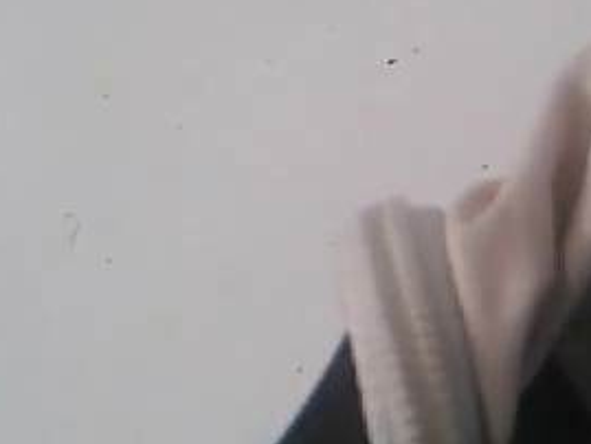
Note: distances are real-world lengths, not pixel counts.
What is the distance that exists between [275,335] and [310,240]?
0.041 m

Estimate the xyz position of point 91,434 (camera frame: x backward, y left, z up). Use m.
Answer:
(-0.439, 0.077, -0.080)

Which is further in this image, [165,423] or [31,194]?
[31,194]

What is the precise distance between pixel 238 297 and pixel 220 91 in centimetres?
10.8

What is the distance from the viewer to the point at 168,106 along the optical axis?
0.509 meters

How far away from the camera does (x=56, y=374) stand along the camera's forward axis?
18.06 inches

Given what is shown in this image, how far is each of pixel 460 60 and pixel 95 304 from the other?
0.605ft

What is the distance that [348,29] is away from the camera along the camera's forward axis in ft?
1.616

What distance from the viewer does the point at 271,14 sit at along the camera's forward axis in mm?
514

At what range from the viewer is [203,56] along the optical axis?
51.7cm

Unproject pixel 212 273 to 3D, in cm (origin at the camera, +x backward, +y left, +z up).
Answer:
(-45.4, 3.4, -2.1)

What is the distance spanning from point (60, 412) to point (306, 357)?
0.102 m

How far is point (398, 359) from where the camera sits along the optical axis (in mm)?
96

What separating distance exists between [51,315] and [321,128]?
13.6 cm

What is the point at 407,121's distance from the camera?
455 mm

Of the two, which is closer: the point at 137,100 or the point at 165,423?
the point at 165,423

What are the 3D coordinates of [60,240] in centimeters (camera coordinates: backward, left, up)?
(-49.2, 10.1, -0.7)

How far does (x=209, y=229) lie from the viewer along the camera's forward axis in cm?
46.6

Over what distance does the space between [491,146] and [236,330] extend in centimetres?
12.5

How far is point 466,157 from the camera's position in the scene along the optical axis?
17.17 inches
